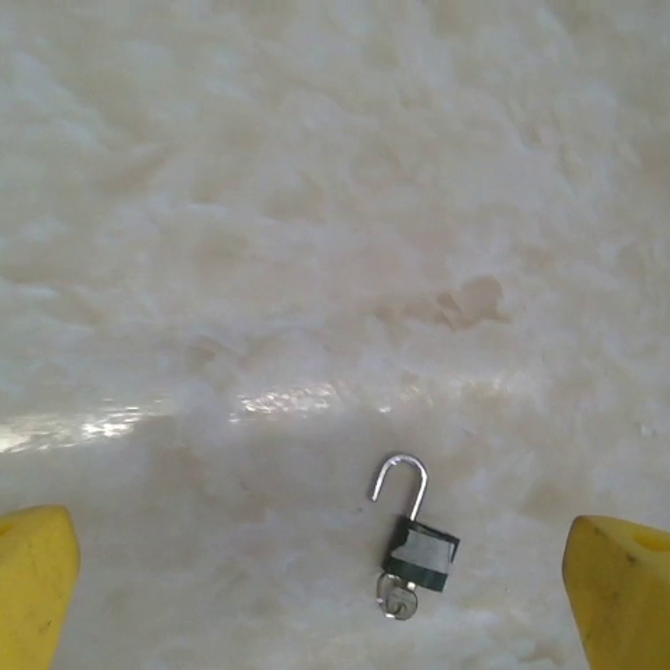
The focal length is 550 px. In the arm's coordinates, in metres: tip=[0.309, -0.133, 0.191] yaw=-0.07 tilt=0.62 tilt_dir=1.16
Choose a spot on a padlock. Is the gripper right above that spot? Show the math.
Padlock: at (418, 547)
Where the gripper would land: (233, 453)
Offset right in the picture ≈ 0.090 m
Offset up in the picture ≈ -0.046 m
Picture right, in the arm's axes = (cos(yaw), sin(yaw)) = (cos(-0.07), sin(-0.07)) = (0.998, -0.070)
Picture up, in the arm's axes = (-sin(yaw), cos(yaw)) = (0.070, 0.998)
Move = offset right × picture right + offset up × picture up = 0.090 × (0.998, -0.070) + (-0.046) × (0.070, 0.998) = (0.087, -0.052) m
Target = tip + move = (0.309, -0.133) + (0.087, -0.052) = (0.396, -0.185) m
Length of the move = √(0.087² + (-0.052)²) = 0.101 m
Lined up (within 0.02 m)? 0.101 ≥ 0.02, so no
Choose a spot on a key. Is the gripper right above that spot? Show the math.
Key: at (395, 600)
Where the gripper would land: (233, 453)
Offset right in the picture ≈ 0.082 m
Offset up in the picture ≈ -0.073 m
Picture right, in the arm's axes = (cos(yaw), sin(yaw)) = (cos(-0.07), sin(-0.07)) = (0.998, -0.070)
Picture up, in the arm's axes = (-sin(yaw), cos(yaw)) = (0.070, 0.998)
Move = offset right × picture right + offset up × picture up = 0.082 × (0.998, -0.070) + (-0.073) × (0.070, 0.998) = (0.077, -0.079) m
Target = tip + move = (0.309, -0.133) + (0.077, -0.079) = (0.386, -0.212) m
Length of the move = √(0.077² + (-0.079)²) = 0.110 m
Lined up (within 0.02 m)? 0.110 ≥ 0.02, so no
